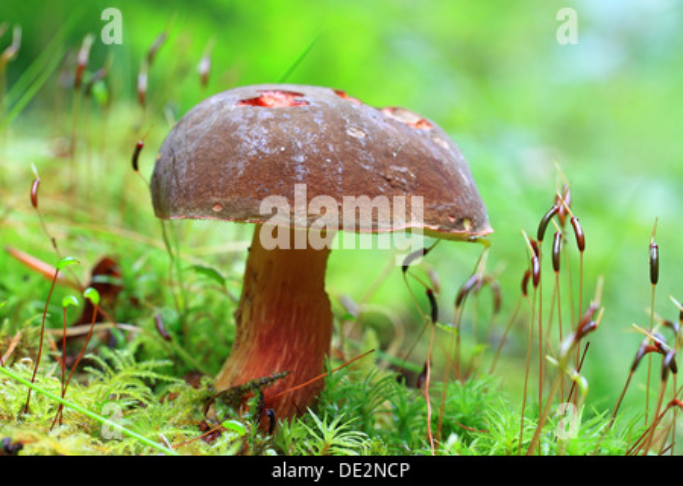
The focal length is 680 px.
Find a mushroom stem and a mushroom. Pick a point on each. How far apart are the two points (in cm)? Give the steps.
Mushroom stem: at (281, 324), depth ≈ 9.9 cm
Mushroom: at (325, 167), depth ≈ 8.0 cm
Difference across the image ≈ 2.2 cm
Depth difference = 9.9 − 8.0 = 1.9 cm
Distance = √(difference across the image² + depth difference²) = √(2.2² + 1.9²) = 2.9 cm
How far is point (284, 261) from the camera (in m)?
0.098
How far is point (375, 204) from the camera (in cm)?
7.9
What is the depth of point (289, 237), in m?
0.096
